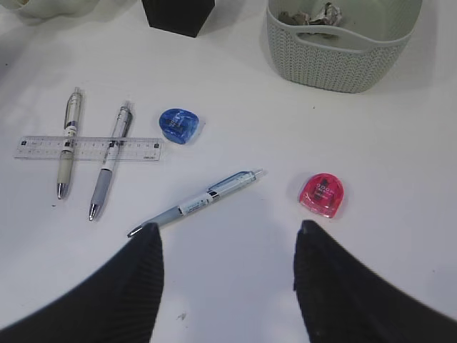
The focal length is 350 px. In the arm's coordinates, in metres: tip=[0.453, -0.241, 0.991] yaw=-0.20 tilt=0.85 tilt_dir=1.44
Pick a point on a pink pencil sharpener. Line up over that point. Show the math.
Pink pencil sharpener: at (323, 195)
Going straight down, the gripper lands at: (240, 283)
Error right in the image: about 0.082 m
Error up in the image: about 0.079 m
Image right, in the arm's axes = (cos(yaw), sin(yaw)) = (cos(-0.20), sin(-0.20)) = (0.980, -0.199)
Image up, in the arm's axes = (-sin(yaw), cos(yaw)) = (0.199, 0.980)
Move = error right * image right + error up * image up = 0.082 * (0.980, -0.199) + 0.079 * (0.199, 0.980) = (0.096, 0.061) m
New position = tip + move = (0.453, -0.241) + (0.096, 0.061) = (0.549, -0.180) m
Distance to move = sqrt(0.096^2 + 0.061^2) = 0.114 m
Lined up before moving (within 0.02 m)? 0.114 >= 0.02, so no
